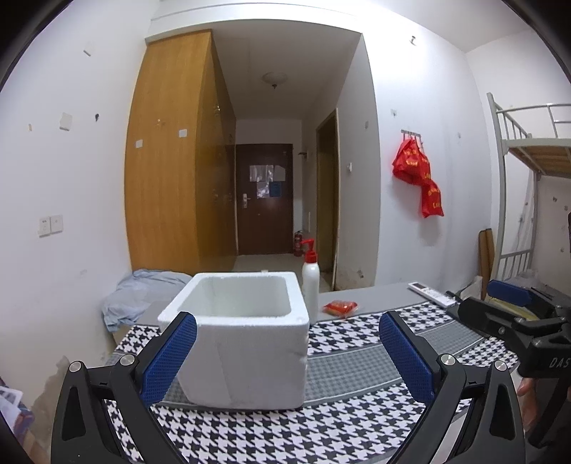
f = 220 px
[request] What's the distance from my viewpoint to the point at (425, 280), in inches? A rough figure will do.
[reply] Around 64 in.
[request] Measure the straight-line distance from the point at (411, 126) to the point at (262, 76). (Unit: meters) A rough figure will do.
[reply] Around 1.84 m.
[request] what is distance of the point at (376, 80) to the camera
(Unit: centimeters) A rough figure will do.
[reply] Around 121 cm.
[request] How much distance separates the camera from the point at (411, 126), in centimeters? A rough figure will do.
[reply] Around 132 cm.
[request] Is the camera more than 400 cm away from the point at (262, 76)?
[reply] No.
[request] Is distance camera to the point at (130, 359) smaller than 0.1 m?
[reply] Yes.
